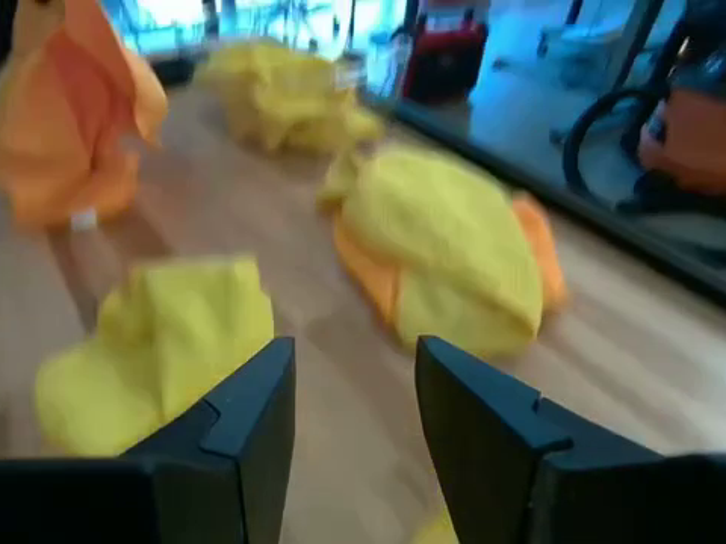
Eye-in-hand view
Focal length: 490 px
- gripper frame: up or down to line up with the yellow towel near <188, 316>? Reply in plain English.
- It's down.
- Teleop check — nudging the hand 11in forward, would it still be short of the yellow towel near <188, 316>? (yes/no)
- no
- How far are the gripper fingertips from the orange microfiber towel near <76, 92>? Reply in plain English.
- About 15.8in straight-line.
